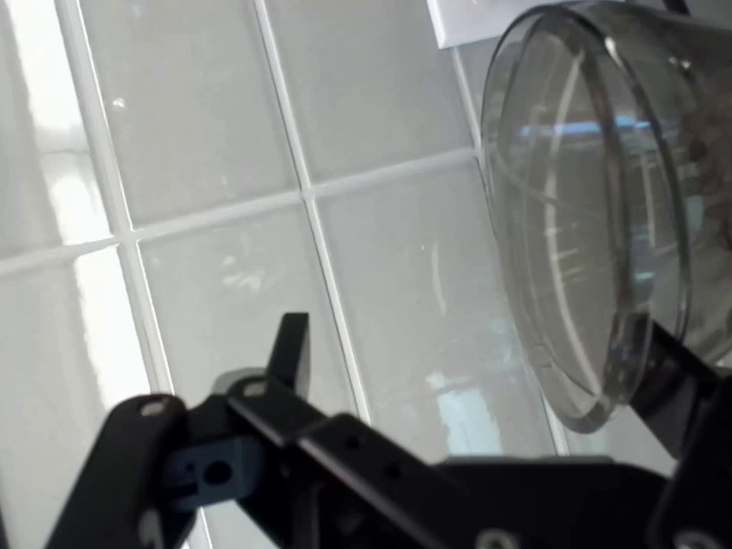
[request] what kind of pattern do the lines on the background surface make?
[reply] a grid of rectangular tiles
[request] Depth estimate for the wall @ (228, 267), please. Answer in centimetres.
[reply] 31.2
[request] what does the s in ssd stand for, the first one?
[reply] solid
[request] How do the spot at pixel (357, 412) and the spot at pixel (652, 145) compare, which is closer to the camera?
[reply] spot at pixel (652, 145)
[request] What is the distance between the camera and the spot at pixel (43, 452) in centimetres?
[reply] 30.0
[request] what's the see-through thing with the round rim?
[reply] a clear container, like a jar or glass
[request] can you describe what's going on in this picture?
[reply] a black gripper reaches in from the bottom of the view, with a clear, round-rimmed container tilted on the right. behind them is a pale, shiny tiled surface with bright reflections. part of a white flat piece shows at the top edge.
